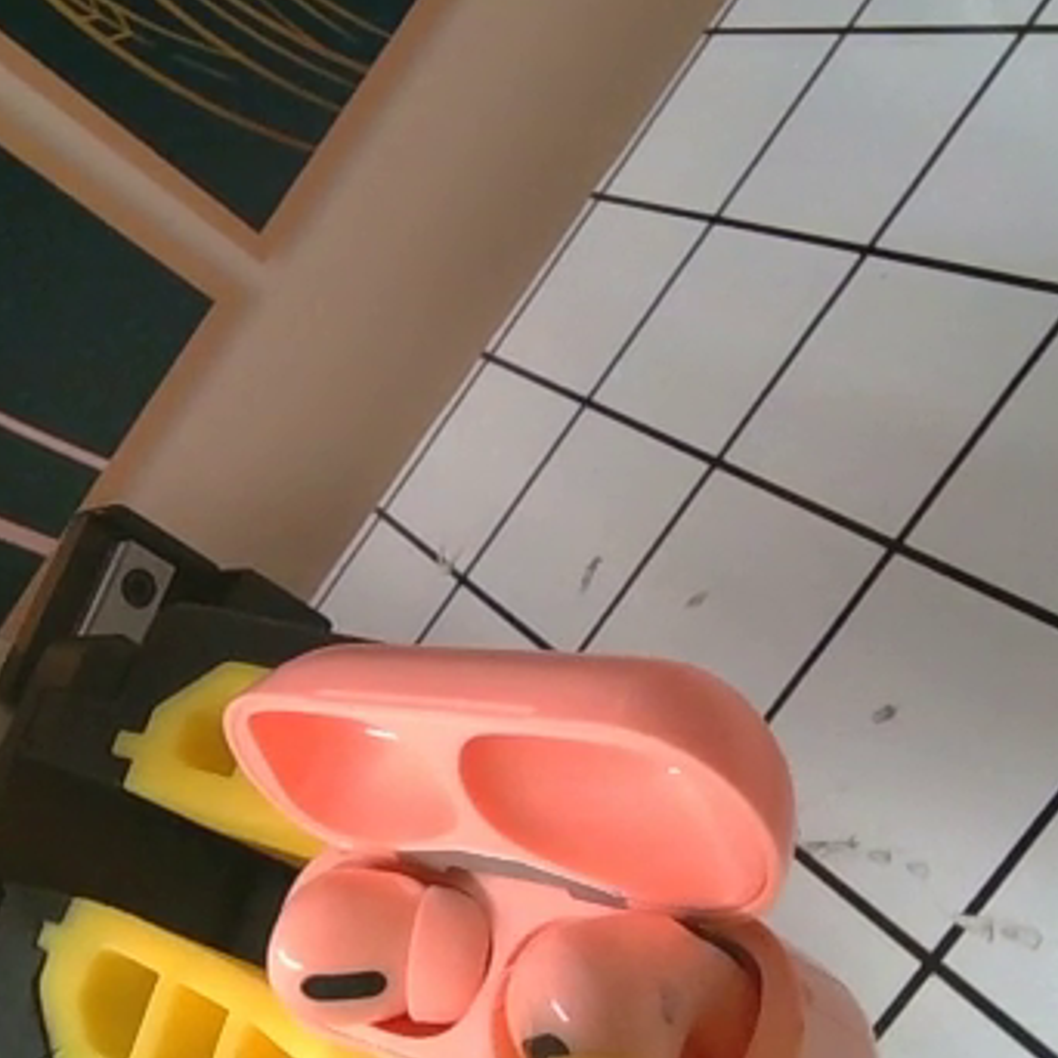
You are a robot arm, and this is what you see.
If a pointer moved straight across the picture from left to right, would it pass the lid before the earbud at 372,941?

no

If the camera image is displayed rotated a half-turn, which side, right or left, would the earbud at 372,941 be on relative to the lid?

right

